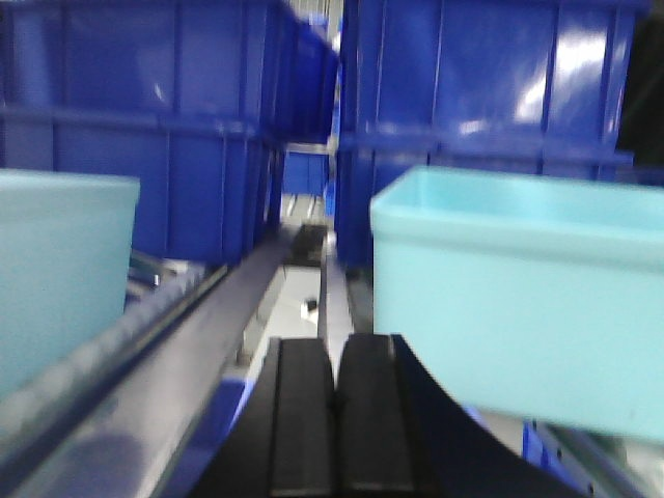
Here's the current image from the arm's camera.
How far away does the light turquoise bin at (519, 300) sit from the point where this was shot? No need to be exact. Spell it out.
Twenty-seven centimetres
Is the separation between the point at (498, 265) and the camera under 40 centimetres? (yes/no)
Yes
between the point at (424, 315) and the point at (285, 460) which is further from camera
The point at (424, 315)
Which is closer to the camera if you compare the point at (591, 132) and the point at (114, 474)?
The point at (114, 474)
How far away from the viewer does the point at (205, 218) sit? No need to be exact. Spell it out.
Sixty centimetres
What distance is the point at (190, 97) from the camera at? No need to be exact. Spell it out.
Sixty-two centimetres
